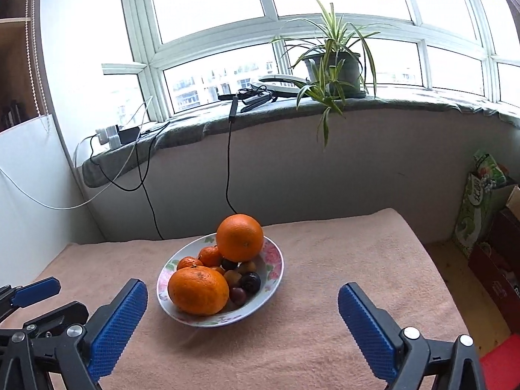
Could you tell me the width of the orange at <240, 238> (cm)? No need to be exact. 6 centimeters
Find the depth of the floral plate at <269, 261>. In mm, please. 310 millimeters
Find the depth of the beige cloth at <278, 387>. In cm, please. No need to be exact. 18 centimeters
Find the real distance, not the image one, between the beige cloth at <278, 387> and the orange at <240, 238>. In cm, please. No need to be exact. 18 centimeters
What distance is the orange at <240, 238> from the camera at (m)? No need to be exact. 0.29 meters
